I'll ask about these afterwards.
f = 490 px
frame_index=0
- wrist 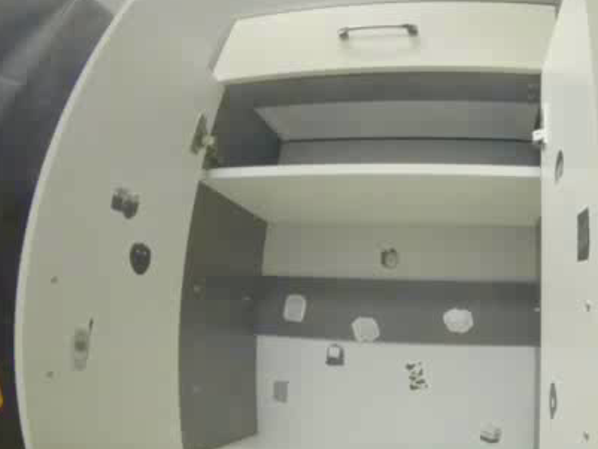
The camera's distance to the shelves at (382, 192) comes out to 27.0in.
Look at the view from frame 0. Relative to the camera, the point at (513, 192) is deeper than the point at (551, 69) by 4.9in.
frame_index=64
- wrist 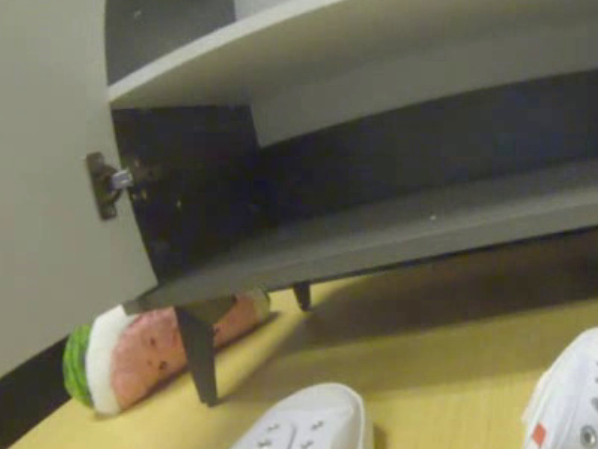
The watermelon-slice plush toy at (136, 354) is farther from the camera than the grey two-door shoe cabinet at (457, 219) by 7.2in.
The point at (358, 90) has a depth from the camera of 22.5in.
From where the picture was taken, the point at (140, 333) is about 19.6in away.
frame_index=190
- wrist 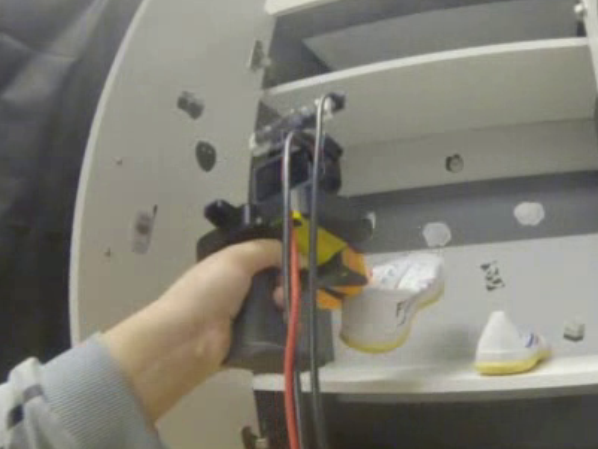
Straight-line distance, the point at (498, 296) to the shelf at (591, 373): 12.8in.
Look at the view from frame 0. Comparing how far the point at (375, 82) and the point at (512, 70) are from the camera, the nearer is the point at (512, 70).
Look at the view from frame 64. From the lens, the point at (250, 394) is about 17.1in away.
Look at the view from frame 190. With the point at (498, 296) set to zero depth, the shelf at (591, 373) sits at -12.6in.
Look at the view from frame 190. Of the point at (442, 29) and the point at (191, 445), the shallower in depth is the point at (191, 445).
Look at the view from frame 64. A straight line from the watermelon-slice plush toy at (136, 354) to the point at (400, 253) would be 13.5in long.
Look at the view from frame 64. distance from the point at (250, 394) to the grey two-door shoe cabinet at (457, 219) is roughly 10.8in
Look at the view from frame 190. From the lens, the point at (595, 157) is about 26.5in away.
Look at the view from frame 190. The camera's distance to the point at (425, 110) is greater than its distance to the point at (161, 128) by 8.4in.
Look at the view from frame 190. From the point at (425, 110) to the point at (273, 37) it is 11.5in.
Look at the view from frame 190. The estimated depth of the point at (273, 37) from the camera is 29.3in.
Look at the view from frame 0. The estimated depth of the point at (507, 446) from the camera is 25.8in.
